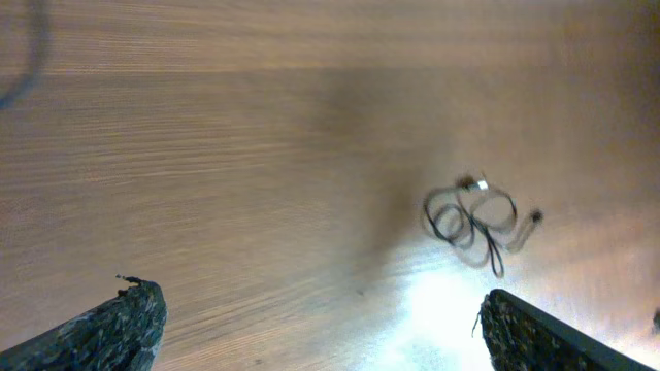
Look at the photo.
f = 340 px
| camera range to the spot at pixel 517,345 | 0.082 metres |
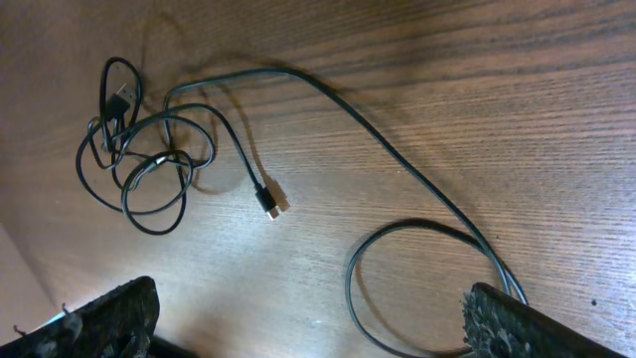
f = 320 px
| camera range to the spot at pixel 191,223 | 0.314 metres |
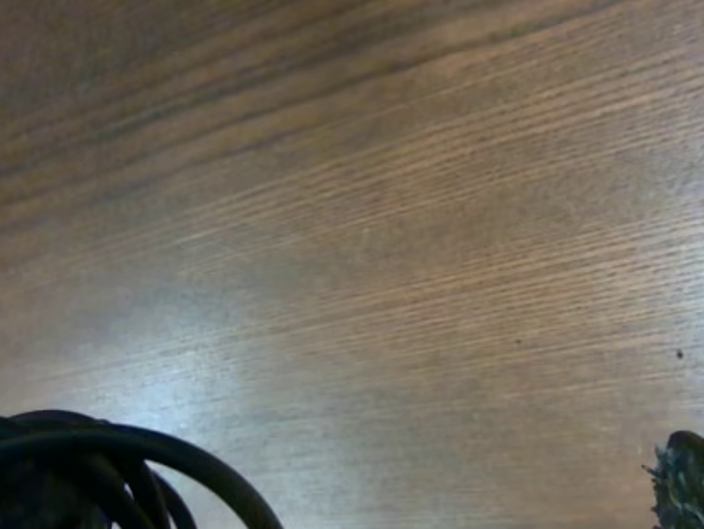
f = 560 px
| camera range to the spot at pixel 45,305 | 0.254 metres |
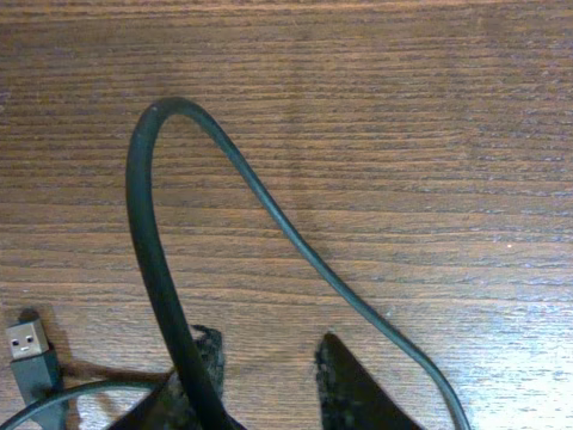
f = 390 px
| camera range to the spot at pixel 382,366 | 0.144 metres |
